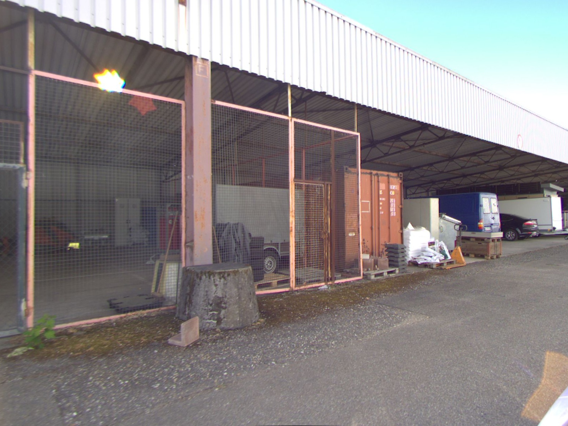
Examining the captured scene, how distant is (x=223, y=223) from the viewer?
6.54 metres

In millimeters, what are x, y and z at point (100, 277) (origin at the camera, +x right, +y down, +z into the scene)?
(-4300, 1456, 8520)

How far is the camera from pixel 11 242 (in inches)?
567

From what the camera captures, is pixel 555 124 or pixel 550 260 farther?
pixel 555 124

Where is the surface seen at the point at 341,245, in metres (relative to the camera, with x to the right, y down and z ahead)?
(1.41, 0.76, 8.56)

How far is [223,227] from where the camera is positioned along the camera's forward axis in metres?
6.46

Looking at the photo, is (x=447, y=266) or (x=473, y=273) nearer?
(x=473, y=273)

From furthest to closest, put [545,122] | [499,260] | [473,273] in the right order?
1. [545,122]
2. [499,260]
3. [473,273]

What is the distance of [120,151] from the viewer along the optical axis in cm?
1664

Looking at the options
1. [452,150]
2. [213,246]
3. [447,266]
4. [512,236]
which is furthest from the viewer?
[452,150]

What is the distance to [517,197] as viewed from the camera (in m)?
20.4

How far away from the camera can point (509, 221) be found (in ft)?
60.3

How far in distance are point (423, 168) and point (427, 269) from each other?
1854 centimetres

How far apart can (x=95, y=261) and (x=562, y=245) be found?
18.6 metres

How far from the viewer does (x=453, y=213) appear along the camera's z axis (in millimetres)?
15154

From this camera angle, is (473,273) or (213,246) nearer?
(213,246)

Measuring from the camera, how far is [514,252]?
40.5ft

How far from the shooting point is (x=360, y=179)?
312 inches

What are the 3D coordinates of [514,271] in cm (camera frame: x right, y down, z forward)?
(582, 142, 868)

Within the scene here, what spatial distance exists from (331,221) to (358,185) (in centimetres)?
112

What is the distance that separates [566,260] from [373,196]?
6.66 m

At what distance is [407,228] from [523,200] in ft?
47.8

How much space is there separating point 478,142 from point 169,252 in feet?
61.7
